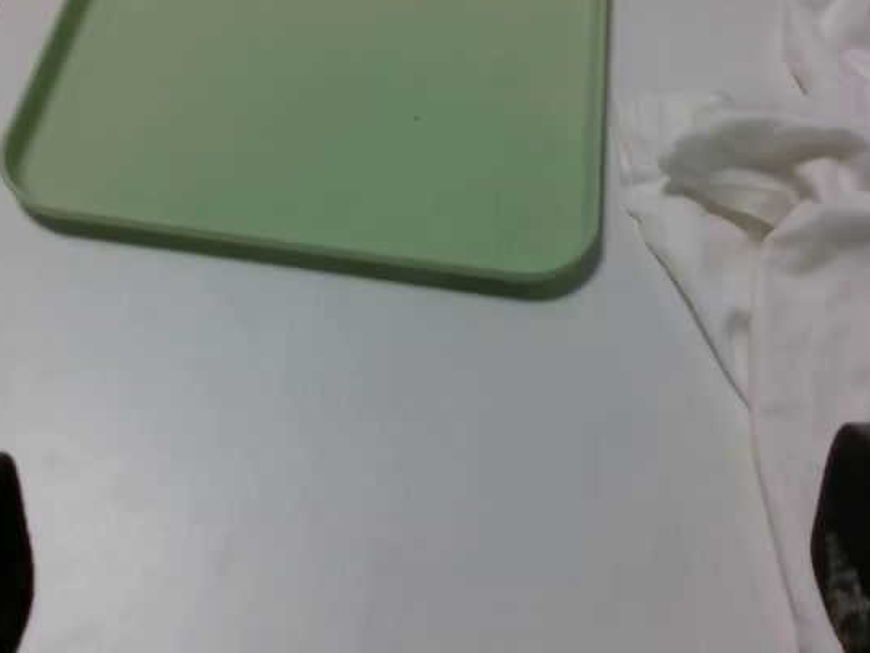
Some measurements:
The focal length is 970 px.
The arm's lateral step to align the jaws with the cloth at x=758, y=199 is 6 inches right.
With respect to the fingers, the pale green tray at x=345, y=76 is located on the left.
